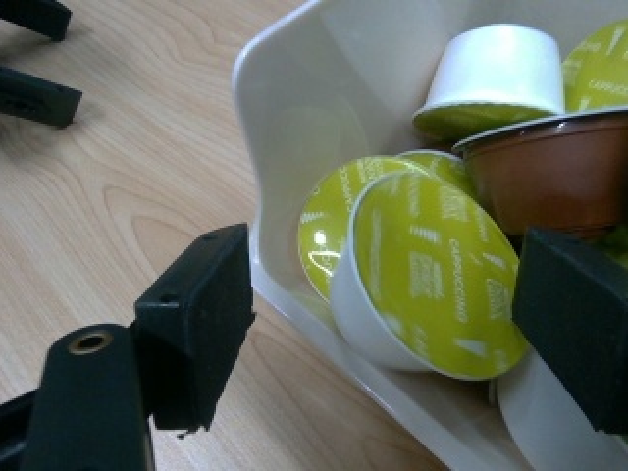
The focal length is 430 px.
The box at column 318, row 89: less than 7.7 cm from camera? Write 1 for yes and 0 for no.
Answer:
0
Compare the depth of the spot at column 566, row 134 and the spot at column 173, row 171. Which is farther?
Answer:
the spot at column 173, row 171
Find which of the spot at column 401, row 328 and the spot at column 254, row 299 lies farther from the camera.
Answer:
the spot at column 254, row 299
Compare the spot at column 340, row 403 with the spot at column 358, row 373: which one is closer to the camera?
Answer:
the spot at column 358, row 373
Find the distance between the spot at column 156, row 236 and the camera. Give it in centimetres. No need to be exact.
Answer:
approx. 21 cm
Estimate the true distance between the spot at column 173, row 171 and the box at column 318, row 89. Give it in centimetres. No need to be exact.
Answer:
approx. 14 cm
